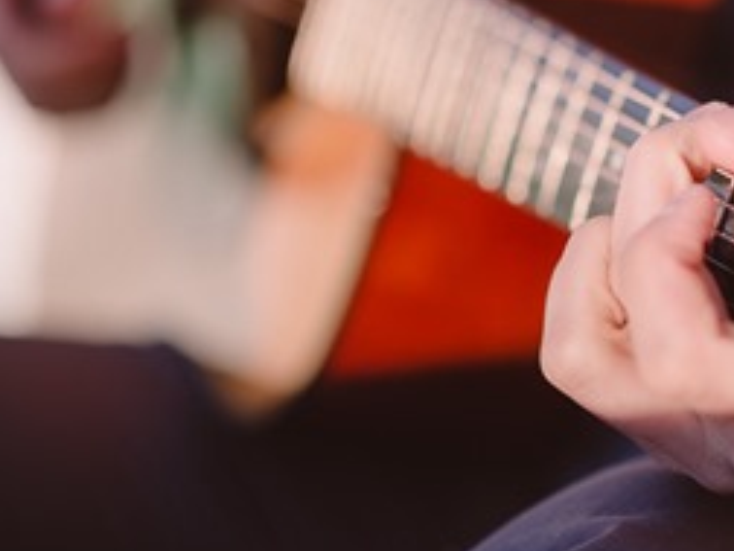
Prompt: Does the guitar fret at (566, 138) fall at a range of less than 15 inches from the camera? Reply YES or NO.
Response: NO

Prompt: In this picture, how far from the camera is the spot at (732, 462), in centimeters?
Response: Approximately 64.0 centimeters

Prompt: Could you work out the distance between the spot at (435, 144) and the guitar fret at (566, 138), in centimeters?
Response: Approximately 10.3 centimeters

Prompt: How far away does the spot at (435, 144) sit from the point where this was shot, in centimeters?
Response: Approximately 81.8 centimeters

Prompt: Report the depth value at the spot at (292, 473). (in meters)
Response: Approximately 0.883 meters

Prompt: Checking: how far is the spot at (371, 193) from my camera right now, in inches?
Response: Approximately 33.4 inches

